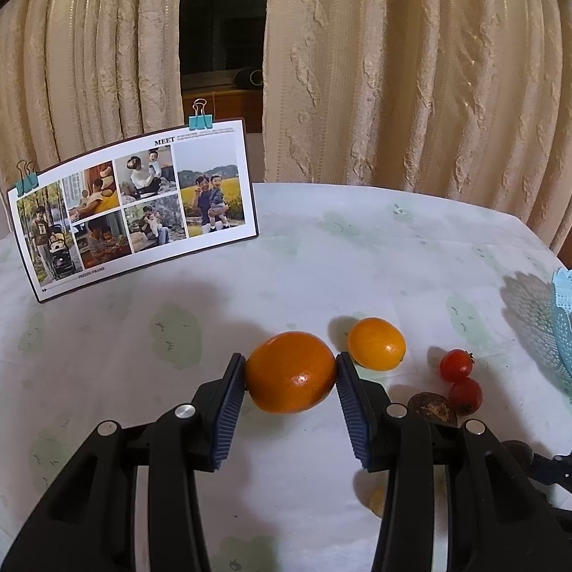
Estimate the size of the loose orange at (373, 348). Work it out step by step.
True span ≈ 3.7 cm
Edges: (364, 367), (387, 321)
Apparent span = sqrt((387 - 364)^2 + (367 - 321)^2) = 51 px
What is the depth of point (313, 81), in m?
0.450
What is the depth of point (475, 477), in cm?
4.4
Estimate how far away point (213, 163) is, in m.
0.262
